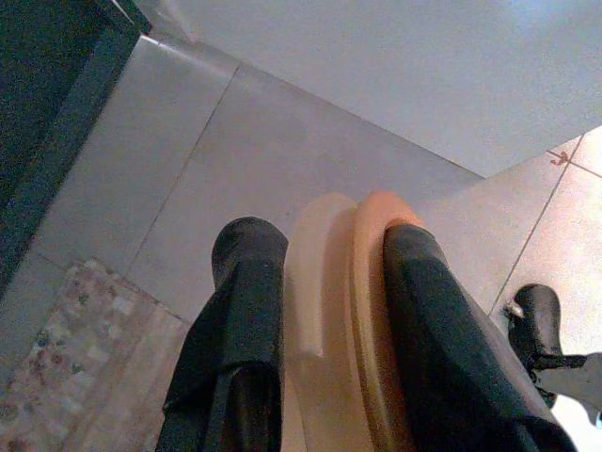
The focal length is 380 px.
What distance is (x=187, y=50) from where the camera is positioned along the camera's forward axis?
71.6cm

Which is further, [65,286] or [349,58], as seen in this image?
[65,286]

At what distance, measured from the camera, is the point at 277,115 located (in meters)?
0.682

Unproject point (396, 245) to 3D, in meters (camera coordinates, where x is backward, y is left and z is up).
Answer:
(-0.077, -0.019, -0.004)

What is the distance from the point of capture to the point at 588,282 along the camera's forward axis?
60.1 cm

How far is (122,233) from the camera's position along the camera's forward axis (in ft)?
2.328

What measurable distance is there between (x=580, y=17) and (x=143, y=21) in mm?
695

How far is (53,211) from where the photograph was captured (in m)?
0.731

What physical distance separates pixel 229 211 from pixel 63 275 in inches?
13.42

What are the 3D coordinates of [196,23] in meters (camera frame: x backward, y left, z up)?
(-0.636, 0.179, 0.337)

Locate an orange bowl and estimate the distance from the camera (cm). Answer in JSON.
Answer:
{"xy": [362, 321], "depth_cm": 6.6}

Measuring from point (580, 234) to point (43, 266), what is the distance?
0.945 meters

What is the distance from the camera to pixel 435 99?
46.9 cm

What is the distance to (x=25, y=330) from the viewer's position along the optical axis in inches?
28.18

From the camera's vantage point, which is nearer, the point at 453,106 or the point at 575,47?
the point at 575,47

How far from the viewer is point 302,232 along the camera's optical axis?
8.4 centimetres

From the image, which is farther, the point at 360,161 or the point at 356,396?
the point at 360,161

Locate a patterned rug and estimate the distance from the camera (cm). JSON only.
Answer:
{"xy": [67, 358], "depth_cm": 69.8}

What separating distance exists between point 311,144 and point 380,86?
18.6 centimetres
